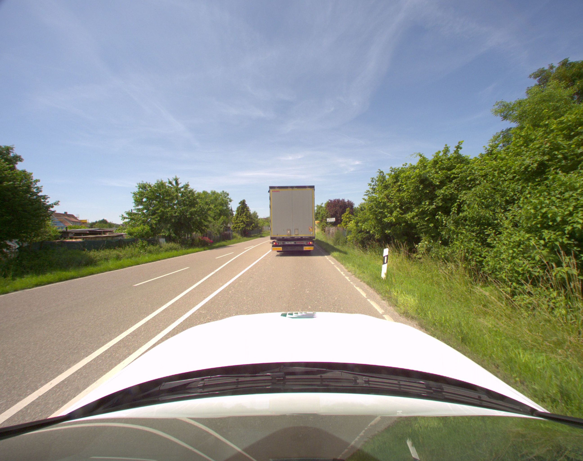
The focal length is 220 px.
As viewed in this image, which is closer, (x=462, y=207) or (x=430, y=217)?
(x=462, y=207)

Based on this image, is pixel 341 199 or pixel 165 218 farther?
pixel 341 199

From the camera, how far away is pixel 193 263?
10742 millimetres

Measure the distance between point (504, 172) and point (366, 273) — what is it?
4.74 m

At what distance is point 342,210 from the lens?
138 feet

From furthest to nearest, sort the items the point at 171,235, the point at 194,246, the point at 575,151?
the point at 194,246, the point at 171,235, the point at 575,151

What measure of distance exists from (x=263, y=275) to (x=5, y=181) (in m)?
10.7

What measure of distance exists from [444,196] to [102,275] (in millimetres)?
12988

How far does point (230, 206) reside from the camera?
64302 millimetres

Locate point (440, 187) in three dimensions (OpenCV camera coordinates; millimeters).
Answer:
(4964, -1398, 7481)

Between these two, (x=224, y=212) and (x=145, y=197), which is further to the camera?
(x=224, y=212)

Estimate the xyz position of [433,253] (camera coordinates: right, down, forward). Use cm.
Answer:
(427, 74, 676)

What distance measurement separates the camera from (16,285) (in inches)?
265

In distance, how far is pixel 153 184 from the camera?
1950cm

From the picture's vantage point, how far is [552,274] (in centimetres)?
337

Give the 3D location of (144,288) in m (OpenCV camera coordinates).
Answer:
(-4.17, 1.61, 6.03)

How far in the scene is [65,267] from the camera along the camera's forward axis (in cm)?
986

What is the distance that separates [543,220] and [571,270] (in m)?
0.88

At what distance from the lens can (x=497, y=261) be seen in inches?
195

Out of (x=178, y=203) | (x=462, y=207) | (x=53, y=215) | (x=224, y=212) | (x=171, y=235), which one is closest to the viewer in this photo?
(x=462, y=207)

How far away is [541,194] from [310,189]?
9.21 metres

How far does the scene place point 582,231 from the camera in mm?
3249

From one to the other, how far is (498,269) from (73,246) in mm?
17382
